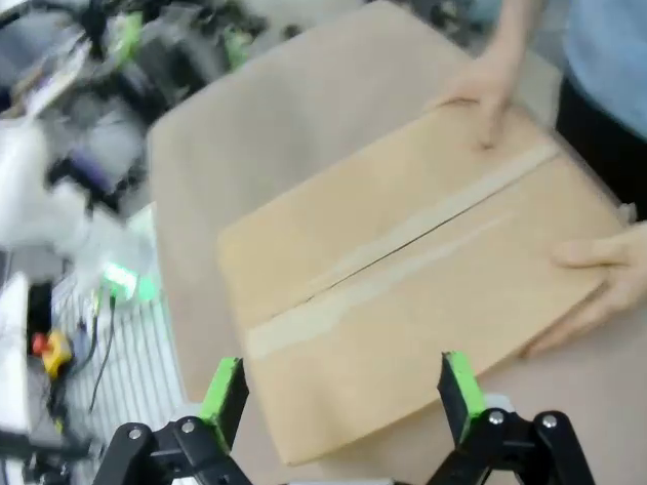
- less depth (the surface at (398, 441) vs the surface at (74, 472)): The surface at (398, 441).
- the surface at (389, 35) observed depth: 59.8 centimeters.
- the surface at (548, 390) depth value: 28.1 centimeters.
